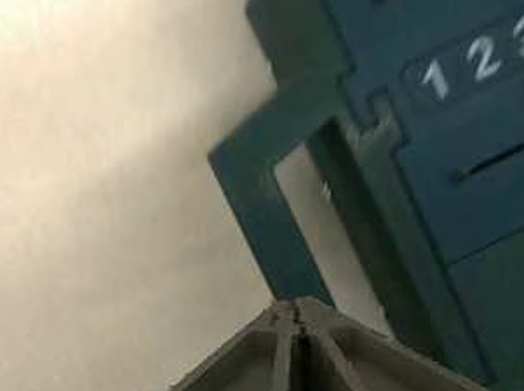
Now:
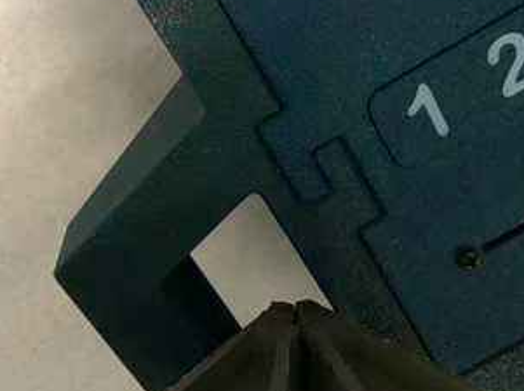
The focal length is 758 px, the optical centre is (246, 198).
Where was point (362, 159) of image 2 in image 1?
[397, 104]
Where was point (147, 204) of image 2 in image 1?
[269, 116]
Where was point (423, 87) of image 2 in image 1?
[434, 64]
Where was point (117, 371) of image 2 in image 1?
[181, 347]
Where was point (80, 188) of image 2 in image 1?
[179, 193]
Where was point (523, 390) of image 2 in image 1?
[494, 282]
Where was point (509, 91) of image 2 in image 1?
[481, 72]
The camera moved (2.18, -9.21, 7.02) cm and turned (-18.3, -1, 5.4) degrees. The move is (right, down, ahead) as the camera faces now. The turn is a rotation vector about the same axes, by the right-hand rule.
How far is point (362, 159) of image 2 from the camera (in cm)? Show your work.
Same point in image 1: (397, 104)
Lens distortion: small
With the camera's turn undone = (397, 104) rotated by (18.3, 1, -5.4) degrees = (404, -179)
Disparity in y = -179 − 159 = -338 px
Pixels from centre = -179 − 198 = -377 px
Depth = (focal length × move down − pixels from centre × move ahead) / disparity = (758 × (-9.21) − (-377) × 7.02) / (-338) = (-6981.18 − (-2646.54)) / (-338) = -4334.64 / (-338) = 12.8 cm
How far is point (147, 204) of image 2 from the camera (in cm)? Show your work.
Same point in image 1: (269, 116)
Lens distortion: small
With the camera's turn undone = (269, 116) rotated by (18.3, 1, -5.4) degrees = (264, -150)
Disparity in y = -150 − 204 = -354 px
Pixels from centre = -150 − 198 = -348 px
Depth = (focal length × move down − pixels from centre × move ahead) / disparity = (758 × (-9.21) − (-348) × 7.02) / (-354) = (-6981.18 − (-2442.96)) / (-354) = -4538.22 / (-354) = 12.8 cm
